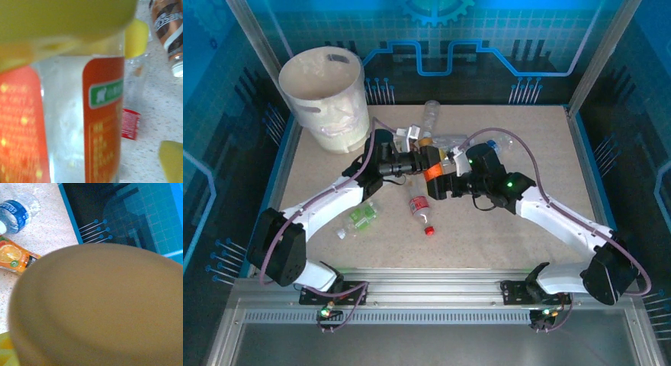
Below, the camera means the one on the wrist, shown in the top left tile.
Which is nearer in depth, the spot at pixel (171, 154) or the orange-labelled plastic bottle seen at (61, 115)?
orange-labelled plastic bottle seen at (61, 115)

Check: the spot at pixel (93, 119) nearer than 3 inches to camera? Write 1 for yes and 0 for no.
1

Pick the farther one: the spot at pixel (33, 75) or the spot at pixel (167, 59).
spot at pixel (167, 59)

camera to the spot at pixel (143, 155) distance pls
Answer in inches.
10

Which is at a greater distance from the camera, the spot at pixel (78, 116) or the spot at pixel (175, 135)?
spot at pixel (175, 135)

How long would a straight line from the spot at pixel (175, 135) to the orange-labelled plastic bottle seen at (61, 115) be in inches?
10

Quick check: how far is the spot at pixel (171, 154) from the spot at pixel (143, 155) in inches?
8

